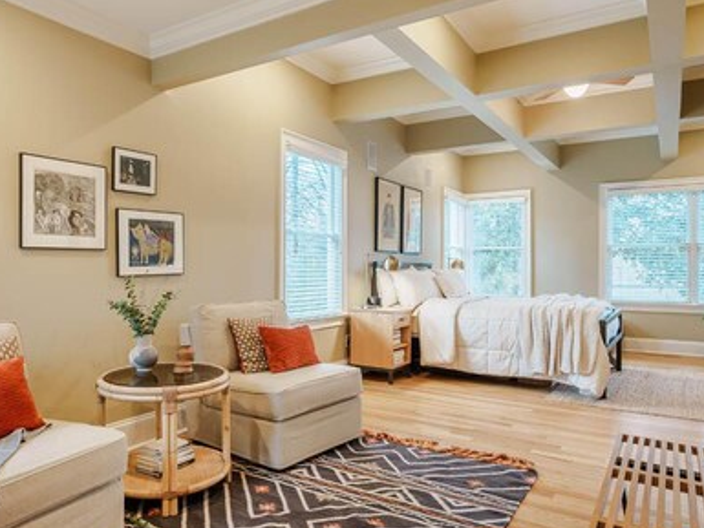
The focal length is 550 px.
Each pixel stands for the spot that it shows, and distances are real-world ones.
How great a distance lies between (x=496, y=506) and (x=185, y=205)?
263cm

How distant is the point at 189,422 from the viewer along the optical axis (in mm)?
3414

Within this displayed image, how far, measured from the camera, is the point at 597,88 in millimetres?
5917

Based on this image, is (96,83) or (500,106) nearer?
(96,83)

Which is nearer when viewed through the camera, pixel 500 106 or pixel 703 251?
pixel 500 106

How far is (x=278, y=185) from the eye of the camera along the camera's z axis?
15.1 feet

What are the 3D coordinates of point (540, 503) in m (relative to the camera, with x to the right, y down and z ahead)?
(0.90, 1.17, 2.78)

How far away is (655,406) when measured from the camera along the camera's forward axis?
474 cm

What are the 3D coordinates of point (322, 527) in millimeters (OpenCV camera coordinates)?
(-136, 1160, 2417)

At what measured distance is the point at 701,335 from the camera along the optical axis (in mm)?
7408

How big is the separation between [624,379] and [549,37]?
348 centimetres

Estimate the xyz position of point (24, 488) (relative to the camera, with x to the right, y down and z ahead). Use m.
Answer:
(-1.09, 0.75, 1.73)

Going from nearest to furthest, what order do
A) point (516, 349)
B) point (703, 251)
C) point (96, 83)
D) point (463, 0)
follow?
point (463, 0)
point (96, 83)
point (516, 349)
point (703, 251)

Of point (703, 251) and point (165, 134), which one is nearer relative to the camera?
point (165, 134)

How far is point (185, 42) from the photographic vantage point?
11.0 ft

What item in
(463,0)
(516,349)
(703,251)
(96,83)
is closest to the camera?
(463,0)

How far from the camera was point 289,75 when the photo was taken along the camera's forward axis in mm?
4743

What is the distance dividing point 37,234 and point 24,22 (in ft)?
3.72

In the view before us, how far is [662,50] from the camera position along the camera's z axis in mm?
3691

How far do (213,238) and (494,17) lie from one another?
100 inches

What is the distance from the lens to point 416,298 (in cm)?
596

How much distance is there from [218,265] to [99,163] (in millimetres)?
1168

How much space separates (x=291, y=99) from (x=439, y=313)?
100.0 inches
